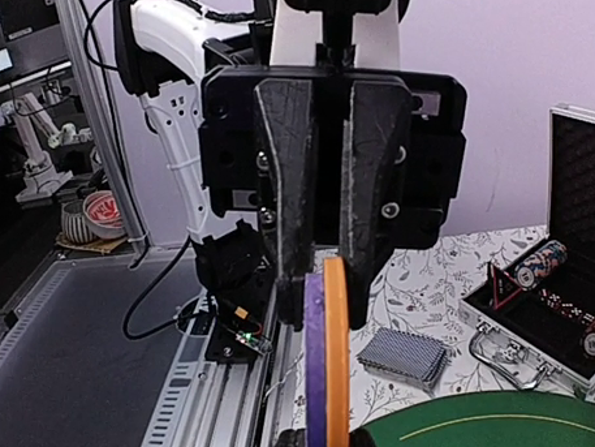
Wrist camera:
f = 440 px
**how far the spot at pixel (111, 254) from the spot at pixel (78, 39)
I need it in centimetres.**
I'd say 42.9 centimetres.

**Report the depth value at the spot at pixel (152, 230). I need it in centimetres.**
Depth: 83.9 centimetres.

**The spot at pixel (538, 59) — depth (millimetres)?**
608 millimetres from the camera.

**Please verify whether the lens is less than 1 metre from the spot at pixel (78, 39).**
Yes

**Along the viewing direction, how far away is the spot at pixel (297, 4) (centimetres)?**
It's about 12.8 centimetres away.

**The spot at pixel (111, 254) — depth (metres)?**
I'd say 0.861 metres.

